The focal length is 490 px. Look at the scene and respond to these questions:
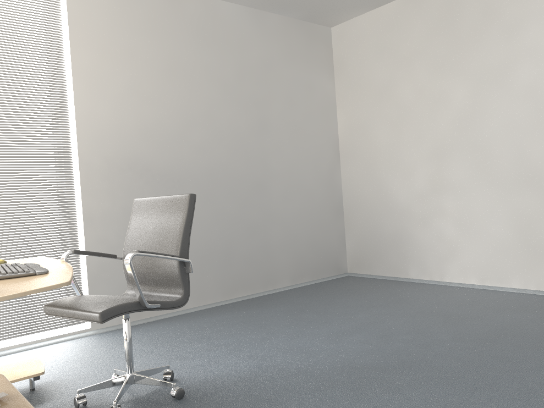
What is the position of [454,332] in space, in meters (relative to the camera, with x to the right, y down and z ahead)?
(1.23, 0.87, 3.28)

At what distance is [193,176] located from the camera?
4579 millimetres

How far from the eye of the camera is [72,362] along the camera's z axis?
3.23 m

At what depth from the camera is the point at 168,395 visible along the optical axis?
8.33ft

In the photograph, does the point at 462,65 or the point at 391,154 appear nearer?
the point at 462,65

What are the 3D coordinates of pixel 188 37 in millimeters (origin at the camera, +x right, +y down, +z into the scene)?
(-782, -1566, 4600)

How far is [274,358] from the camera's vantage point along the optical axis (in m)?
3.01

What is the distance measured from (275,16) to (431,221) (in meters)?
2.75

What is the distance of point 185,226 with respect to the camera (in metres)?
2.61

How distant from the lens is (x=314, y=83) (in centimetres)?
566

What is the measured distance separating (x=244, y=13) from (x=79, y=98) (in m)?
2.02

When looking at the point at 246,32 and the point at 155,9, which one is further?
the point at 246,32

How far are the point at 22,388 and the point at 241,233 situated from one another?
2506 mm

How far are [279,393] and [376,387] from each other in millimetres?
489

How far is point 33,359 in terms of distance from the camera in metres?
2.87

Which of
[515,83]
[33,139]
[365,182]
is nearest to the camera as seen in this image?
[33,139]

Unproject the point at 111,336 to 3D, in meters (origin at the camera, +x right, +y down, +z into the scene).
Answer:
(-1.25, 1.04, 3.82)

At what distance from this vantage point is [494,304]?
13.0 ft

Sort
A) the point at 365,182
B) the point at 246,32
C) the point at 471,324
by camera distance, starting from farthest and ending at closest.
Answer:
the point at 365,182, the point at 246,32, the point at 471,324

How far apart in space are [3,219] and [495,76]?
14.0ft

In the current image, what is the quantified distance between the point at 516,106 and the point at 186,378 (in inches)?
140

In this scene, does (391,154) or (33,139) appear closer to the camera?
(33,139)

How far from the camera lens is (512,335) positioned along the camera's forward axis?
313 cm
